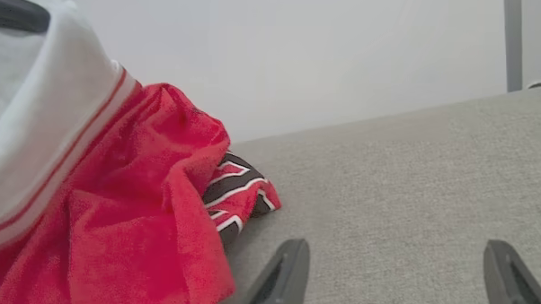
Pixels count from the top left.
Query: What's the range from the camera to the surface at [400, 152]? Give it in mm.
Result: 320 mm, roughly.
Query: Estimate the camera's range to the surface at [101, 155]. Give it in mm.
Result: It's 250 mm away.
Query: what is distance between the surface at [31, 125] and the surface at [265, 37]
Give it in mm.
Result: The distance is about 466 mm.
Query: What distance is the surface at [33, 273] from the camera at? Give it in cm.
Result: Around 22.4 cm.
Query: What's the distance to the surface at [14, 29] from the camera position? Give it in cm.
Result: Looks like 21.0 cm.
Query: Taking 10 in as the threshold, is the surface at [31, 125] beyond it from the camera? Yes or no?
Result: No.
